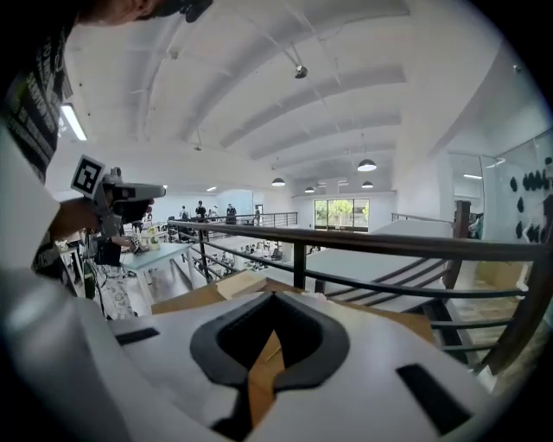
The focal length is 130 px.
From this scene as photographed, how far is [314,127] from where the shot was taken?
3420 mm

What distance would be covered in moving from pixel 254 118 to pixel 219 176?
7.638ft

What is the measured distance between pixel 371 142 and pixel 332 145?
141.1cm

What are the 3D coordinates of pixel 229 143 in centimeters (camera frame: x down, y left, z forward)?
(-281.6, 162.6, 394.8)

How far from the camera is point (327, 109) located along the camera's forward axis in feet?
8.27

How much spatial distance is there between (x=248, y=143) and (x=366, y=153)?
455.1 cm

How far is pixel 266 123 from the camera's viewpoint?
298.4cm

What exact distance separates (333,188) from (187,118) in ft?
19.88

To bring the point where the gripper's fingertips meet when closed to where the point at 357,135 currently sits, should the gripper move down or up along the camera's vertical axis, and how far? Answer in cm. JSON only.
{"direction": "up", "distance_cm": 296.2}

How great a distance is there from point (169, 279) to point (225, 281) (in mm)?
2274

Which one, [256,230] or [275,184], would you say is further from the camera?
[275,184]

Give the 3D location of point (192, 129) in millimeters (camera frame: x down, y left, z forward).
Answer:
(-2614, 2287, 2712)

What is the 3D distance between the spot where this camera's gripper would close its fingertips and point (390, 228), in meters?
2.03

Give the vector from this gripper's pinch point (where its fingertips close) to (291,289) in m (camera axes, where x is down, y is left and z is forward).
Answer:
(0.262, -0.081, 0.492)

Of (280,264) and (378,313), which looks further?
(280,264)

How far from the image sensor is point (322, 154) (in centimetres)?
480.1

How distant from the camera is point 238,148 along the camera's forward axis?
15.157ft

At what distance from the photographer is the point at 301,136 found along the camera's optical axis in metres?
3.93

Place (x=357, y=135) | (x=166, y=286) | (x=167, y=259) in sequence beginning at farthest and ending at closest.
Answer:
(x=357, y=135), (x=166, y=286), (x=167, y=259)

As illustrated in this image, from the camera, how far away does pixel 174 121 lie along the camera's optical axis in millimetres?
2267

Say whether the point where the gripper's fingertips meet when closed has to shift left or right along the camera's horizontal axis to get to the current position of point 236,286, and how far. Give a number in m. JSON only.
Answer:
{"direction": "left", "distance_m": 0.182}

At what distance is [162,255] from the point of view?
102.5 cm

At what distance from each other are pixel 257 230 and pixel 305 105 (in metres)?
3.33

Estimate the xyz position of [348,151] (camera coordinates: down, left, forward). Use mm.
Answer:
(-2699, -2638, 4064)

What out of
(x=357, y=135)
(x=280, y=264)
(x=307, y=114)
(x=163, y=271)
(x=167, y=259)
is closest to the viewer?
(x=280, y=264)

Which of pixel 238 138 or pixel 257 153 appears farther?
pixel 257 153

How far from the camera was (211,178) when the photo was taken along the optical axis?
4.17 metres
